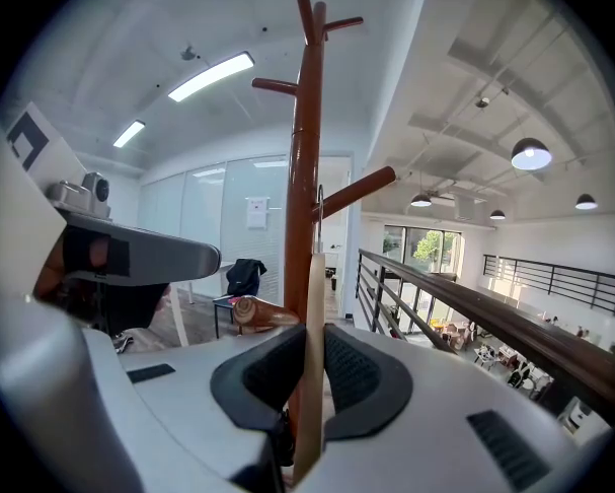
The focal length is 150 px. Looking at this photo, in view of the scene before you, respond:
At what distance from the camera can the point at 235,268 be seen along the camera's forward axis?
1865 millimetres

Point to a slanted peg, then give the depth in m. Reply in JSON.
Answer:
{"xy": [357, 191], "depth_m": 0.135}

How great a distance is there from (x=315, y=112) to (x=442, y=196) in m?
5.402

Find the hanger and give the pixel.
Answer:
[312,336]

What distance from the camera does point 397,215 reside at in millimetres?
4475

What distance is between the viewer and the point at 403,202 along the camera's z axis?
4250mm

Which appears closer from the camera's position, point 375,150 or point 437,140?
point 375,150

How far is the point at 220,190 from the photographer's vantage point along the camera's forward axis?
2370 millimetres

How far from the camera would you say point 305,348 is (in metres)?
0.094

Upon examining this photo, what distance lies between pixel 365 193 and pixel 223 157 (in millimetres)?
3052

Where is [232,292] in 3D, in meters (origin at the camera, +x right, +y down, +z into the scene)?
(-0.886, 0.538, 1.673)

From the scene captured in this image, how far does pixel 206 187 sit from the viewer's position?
95.56 inches

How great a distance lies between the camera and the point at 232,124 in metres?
2.207

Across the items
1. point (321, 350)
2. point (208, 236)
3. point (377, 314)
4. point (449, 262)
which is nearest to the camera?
point (321, 350)

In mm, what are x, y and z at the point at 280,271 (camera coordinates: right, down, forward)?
(-418, 377, 2299)

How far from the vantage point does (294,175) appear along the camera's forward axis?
15.1cm

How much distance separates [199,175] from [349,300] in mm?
3418

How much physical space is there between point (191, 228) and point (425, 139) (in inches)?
191.53

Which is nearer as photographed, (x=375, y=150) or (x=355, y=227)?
(x=375, y=150)
